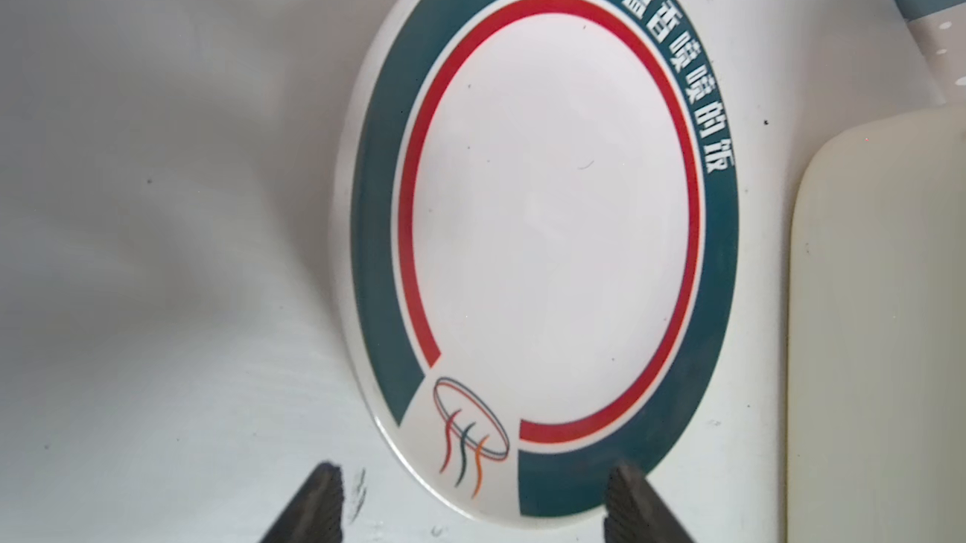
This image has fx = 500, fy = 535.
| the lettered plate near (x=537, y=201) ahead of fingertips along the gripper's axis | 91 mm |
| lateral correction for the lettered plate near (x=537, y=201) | Right |
